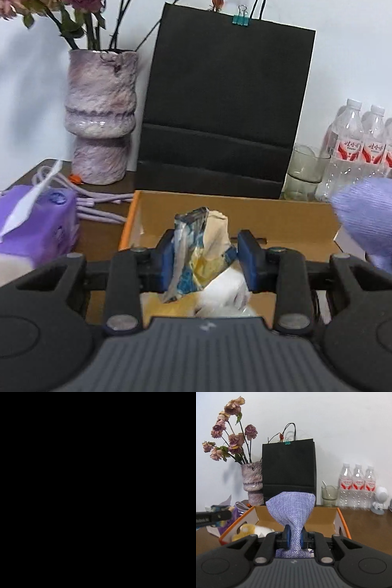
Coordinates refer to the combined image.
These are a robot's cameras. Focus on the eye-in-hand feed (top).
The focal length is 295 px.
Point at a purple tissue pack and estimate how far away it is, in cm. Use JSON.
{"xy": [19, 235], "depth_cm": 24.0}
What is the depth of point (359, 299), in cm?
6.5
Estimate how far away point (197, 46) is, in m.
0.442
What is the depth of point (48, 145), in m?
0.611
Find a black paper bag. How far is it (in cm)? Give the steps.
Pixel: (224, 105)
Opposite edges: (146, 95), (299, 122)
Size in the image = √((299 − 146)² + (122 − 95)²) = 155 px
True size ≈ 25.3 cm
Distance = focal length × true size / size in the image = 295 × 25.3 / 155 = 48.2 cm
